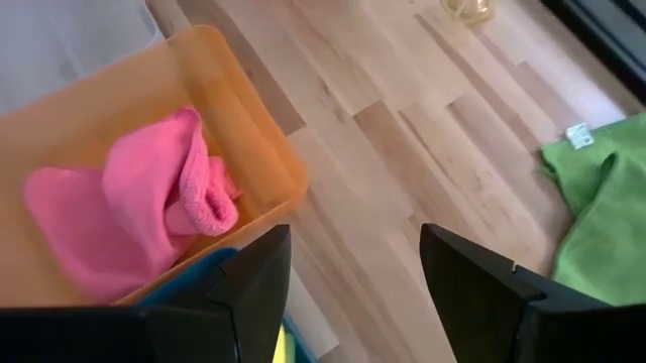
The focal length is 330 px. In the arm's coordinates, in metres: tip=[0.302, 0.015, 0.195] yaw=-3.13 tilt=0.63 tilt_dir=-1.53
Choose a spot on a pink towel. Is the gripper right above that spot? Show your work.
Pink towel: at (122, 215)
Where the gripper would land: (344, 260)
Error right in the image ≈ -0.167 m
Error up in the image ≈ 0.030 m
Image right, in the arm's axes = (cos(yaw), sin(yaw)) = (cos(-3.13), sin(-3.13)) = (-1.000, -0.012)
Image up, in the arm's axes = (-sin(yaw), cos(yaw)) = (0.012, -1.000)
Move = error right × image right + error up × image up = -0.167 × (-1.000, -0.012) + 0.030 × (0.012, -1.000) = (0.167, -0.028) m
New position = tip + move = (0.302, 0.015) + (0.167, -0.028) = (0.469, -0.013) m
Distance to move = √(0.167² + (-0.028)²) = 0.169 m
Lined up (within 0.02 m)? 0.169 ≥ 0.02, so no
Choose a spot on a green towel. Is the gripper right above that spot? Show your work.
Green towel: at (600, 170)
Where the gripper would land: (344, 260)
Error right in the image ≈ 0.250 m
Error up in the image ≈ 0.084 m
Image right, in the arm's axes = (cos(yaw), sin(yaw)) = (cos(-3.13), sin(-3.13)) = (-1.000, -0.012)
Image up, in the arm's axes = (-sin(yaw), cos(yaw)) = (0.012, -1.000)
Move = error right × image right + error up × image up = 0.250 × (-1.000, -0.012) + 0.084 × (0.012, -1.000) = (-0.249, -0.087) m
New position = tip + move = (0.302, 0.015) + (-0.249, -0.087) = (0.053, -0.072) m
Distance to move = √((-0.249)² + (-0.087)²) = 0.264 m
Lined up (within 0.02 m)? 0.264 ≥ 0.02, so no
